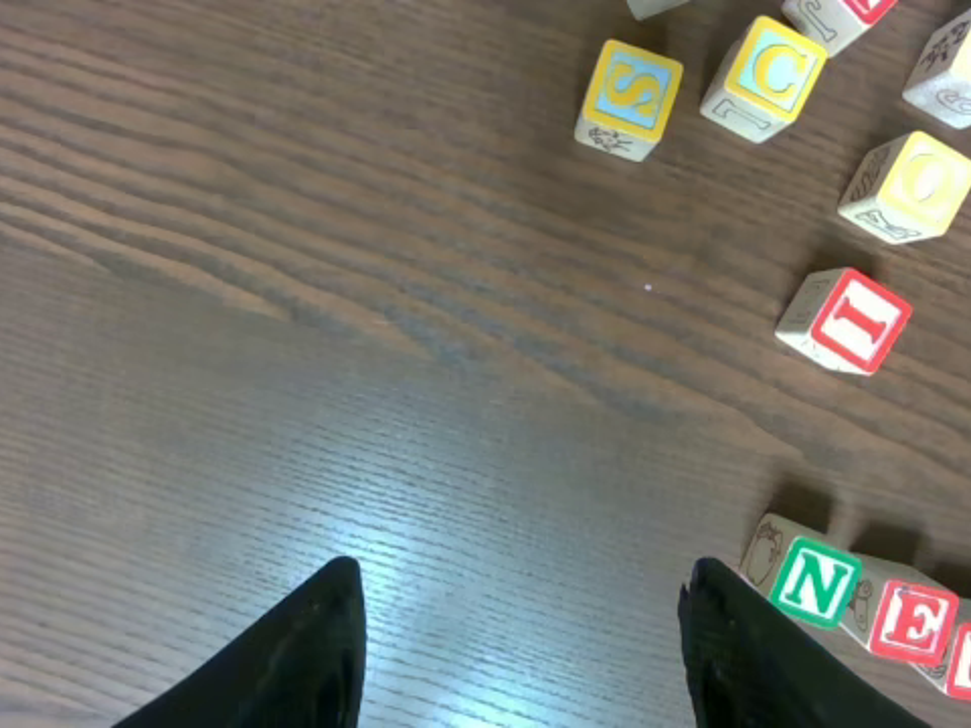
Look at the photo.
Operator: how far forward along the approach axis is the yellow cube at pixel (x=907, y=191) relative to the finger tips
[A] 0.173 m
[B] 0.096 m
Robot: [A]
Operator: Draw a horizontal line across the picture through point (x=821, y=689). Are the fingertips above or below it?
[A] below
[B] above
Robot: [B]
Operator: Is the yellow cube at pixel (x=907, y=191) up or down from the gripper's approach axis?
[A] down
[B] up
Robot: [B]
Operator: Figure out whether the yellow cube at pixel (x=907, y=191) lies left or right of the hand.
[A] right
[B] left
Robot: [A]
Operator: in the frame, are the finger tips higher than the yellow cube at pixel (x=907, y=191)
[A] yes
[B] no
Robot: [B]
